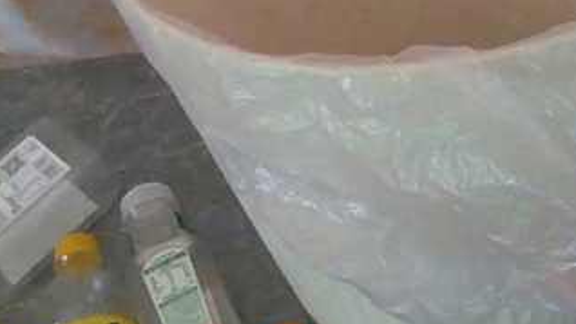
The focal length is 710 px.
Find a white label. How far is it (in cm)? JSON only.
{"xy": [169, 272], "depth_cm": 44.5}
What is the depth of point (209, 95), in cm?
22.9
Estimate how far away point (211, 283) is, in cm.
43.9
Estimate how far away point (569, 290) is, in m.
0.23
